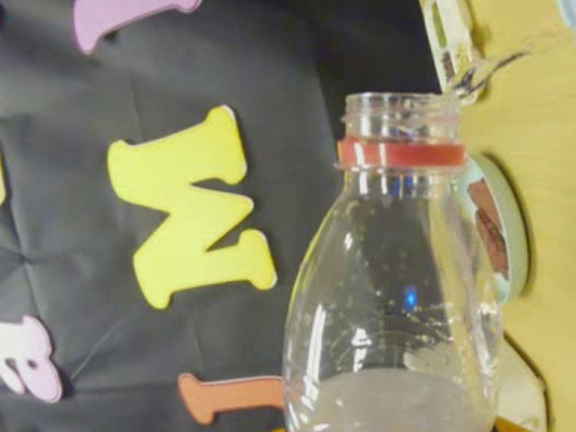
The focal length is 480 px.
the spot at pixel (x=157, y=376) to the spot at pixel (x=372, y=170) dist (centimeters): 101.3
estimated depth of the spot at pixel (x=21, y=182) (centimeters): 95.8
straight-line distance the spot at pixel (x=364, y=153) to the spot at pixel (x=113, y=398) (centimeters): 111.3
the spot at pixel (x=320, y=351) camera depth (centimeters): 10.5
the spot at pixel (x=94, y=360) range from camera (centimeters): 99.5
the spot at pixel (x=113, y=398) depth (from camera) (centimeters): 100.4
